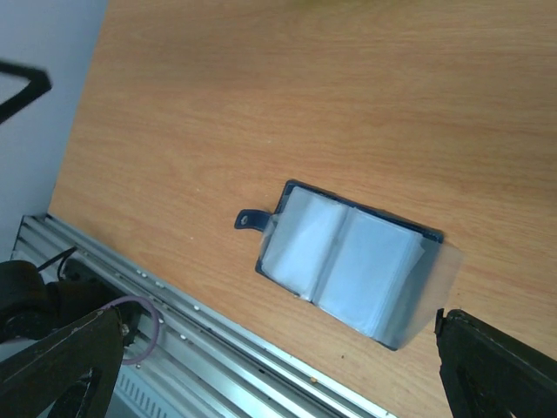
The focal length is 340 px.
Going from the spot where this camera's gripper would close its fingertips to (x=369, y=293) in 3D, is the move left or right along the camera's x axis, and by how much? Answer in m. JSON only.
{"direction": "right", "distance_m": 0.077}

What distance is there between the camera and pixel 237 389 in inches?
14.04

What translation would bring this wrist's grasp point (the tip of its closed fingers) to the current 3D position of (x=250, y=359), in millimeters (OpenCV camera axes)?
(-28, 129, 267)

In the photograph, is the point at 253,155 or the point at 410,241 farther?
the point at 253,155

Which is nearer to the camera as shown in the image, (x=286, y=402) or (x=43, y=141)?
(x=286, y=402)

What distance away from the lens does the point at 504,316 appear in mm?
246

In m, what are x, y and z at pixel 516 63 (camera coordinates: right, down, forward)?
(0.188, -0.112, 0.264)

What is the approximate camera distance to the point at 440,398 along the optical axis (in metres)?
0.260

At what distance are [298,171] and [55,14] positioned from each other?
1.951ft

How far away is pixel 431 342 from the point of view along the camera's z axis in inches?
10.58

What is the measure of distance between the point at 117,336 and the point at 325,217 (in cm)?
24.6

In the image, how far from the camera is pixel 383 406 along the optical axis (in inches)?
11.07

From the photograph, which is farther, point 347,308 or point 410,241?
point 347,308

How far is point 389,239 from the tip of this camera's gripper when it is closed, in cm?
21.0

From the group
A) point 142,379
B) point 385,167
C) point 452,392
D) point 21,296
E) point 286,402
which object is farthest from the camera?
point 142,379

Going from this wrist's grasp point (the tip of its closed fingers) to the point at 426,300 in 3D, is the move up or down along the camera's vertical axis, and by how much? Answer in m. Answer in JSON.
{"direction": "down", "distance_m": 0.042}

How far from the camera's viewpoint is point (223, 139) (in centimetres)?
42.0

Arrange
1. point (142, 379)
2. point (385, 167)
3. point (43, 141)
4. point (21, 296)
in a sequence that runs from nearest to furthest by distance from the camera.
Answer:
point (385, 167)
point (21, 296)
point (142, 379)
point (43, 141)

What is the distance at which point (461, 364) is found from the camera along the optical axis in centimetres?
8.2

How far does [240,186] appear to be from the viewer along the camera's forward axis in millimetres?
394

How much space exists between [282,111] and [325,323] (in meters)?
0.225

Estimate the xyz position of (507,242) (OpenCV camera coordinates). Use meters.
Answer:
(0.172, 0.027, 0.251)

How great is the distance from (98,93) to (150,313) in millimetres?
398

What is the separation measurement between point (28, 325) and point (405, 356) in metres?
0.408

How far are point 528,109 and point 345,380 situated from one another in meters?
0.265

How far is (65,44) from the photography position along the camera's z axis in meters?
0.646

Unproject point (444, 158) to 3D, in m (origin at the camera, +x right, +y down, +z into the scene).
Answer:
(0.140, -0.040, 0.283)
